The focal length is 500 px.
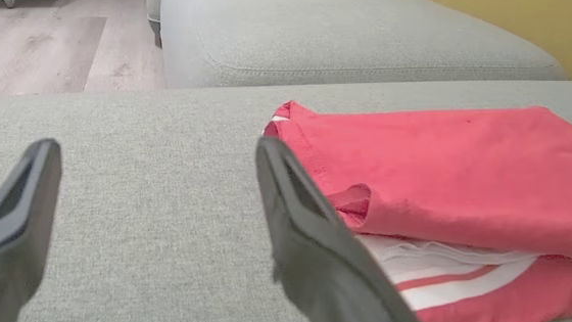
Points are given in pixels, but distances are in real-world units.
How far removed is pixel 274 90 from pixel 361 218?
265 millimetres

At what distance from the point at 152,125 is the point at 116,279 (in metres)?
0.18

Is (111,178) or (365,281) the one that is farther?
(111,178)

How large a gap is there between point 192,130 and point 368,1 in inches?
28.38

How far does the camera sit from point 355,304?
0.285 ft

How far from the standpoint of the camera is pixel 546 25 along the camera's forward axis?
3.068ft

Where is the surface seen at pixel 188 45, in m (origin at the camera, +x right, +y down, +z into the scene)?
(-0.173, -0.209, 0.882)

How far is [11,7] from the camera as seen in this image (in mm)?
2318

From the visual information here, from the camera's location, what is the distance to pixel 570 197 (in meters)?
0.29

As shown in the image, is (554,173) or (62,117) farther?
(62,117)

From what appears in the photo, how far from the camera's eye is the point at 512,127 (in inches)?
14.02

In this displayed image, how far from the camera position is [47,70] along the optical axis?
60.20 inches

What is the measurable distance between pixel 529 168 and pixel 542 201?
0.094 feet

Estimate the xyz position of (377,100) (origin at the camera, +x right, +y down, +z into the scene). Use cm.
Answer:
(8.1, -5.6, 49.0)

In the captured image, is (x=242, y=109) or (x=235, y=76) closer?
(x=242, y=109)

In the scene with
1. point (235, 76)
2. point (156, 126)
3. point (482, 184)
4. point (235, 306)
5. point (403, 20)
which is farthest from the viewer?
point (403, 20)

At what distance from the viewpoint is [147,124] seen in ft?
1.28

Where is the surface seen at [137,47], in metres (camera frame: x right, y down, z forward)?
(-0.568, -0.441, 1.854)

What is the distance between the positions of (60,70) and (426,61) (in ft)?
4.02

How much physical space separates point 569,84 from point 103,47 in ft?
5.30

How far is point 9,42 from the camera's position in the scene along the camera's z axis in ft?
5.83

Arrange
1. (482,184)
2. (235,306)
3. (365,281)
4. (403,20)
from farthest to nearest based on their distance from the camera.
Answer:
(403,20)
(482,184)
(235,306)
(365,281)

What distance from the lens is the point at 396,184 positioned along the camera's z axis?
285 millimetres
